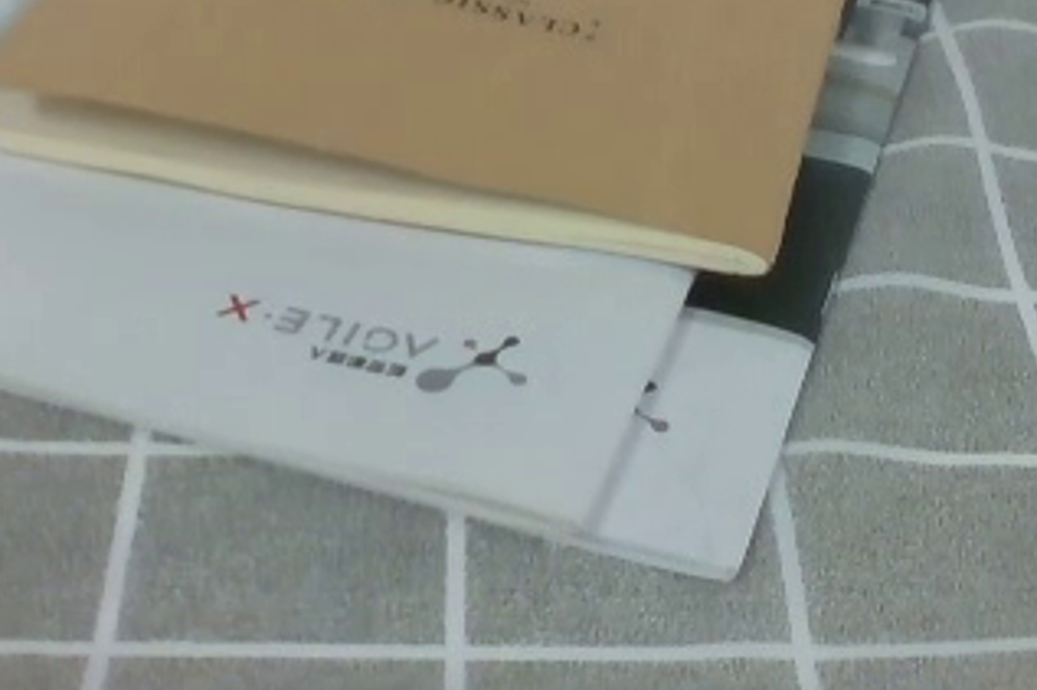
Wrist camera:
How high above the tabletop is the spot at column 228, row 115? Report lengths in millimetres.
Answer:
17
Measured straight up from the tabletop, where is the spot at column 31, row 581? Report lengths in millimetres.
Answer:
0
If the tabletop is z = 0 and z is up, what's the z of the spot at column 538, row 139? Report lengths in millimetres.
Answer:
15
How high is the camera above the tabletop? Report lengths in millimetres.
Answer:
216
